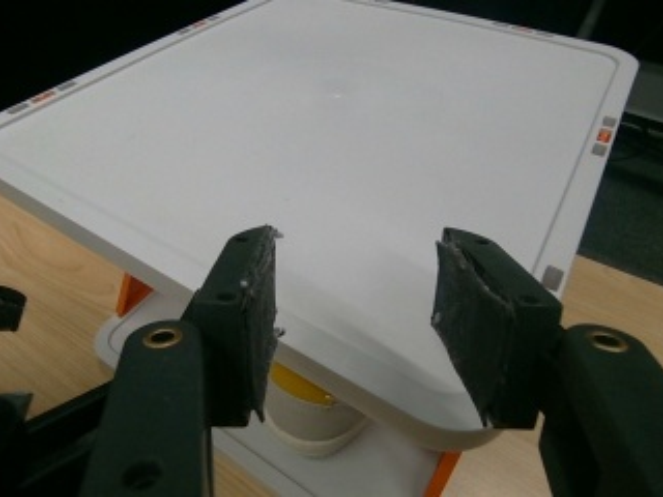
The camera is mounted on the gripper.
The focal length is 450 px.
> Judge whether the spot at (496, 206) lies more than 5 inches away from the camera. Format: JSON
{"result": true}
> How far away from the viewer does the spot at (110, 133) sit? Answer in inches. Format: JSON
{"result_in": 7.7}
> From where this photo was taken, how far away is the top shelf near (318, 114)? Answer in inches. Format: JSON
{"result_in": 8.2}
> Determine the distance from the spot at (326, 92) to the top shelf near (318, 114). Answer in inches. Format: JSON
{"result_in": 0.9}
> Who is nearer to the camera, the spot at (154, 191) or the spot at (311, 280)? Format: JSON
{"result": "spot at (311, 280)"}
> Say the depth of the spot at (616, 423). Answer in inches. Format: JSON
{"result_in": 2.0}
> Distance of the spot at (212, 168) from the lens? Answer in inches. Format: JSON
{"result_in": 7.0}
